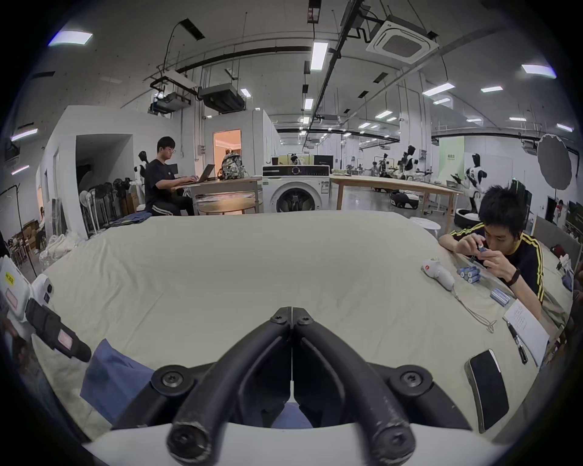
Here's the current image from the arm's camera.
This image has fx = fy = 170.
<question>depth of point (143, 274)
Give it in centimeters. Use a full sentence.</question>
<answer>The depth of point (143, 274) is 40.4 centimeters.</answer>
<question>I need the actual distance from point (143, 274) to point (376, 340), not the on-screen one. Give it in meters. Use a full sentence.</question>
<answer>Measured point to point, point (143, 274) and point (376, 340) are 0.640 meters apart.</answer>
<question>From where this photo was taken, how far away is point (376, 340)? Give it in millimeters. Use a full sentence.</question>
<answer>From the lens, point (376, 340) is about 242 millimeters away.</answer>
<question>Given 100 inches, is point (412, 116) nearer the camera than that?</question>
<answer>no</answer>
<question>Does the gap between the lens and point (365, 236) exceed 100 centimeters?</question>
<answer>no</answer>
